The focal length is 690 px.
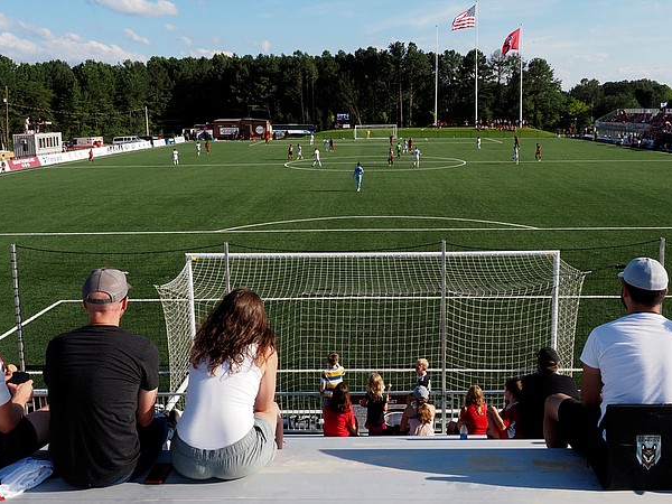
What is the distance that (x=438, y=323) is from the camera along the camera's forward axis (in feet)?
41.5

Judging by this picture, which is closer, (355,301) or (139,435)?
(139,435)

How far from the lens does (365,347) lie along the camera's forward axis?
11.6 meters

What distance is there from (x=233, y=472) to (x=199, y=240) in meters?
18.2

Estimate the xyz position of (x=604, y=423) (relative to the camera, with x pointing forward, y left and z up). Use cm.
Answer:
(393, -156, -100)

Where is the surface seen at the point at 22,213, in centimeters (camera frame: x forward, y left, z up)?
(2899, 1286, 159)

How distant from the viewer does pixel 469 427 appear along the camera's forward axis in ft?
24.3

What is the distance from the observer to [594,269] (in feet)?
54.6

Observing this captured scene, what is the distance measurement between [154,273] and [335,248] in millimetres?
5353

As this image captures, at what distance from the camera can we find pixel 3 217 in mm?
27778

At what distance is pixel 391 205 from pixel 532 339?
17.5 m

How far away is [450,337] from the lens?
1174cm

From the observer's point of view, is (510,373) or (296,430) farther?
(510,373)

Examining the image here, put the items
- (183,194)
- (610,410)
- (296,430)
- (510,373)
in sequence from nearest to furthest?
(610,410)
(296,430)
(510,373)
(183,194)

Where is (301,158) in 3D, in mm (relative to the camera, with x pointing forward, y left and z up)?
(57676, 2839, 7830)

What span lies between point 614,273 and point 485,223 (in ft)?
26.0

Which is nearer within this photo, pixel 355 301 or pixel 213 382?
pixel 213 382

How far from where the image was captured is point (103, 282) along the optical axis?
435 centimetres

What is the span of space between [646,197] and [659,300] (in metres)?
28.0

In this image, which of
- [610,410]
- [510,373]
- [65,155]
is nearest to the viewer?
[610,410]

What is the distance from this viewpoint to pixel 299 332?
12.3 metres

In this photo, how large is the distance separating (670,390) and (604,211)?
23.5 m

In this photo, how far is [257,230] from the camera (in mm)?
23539
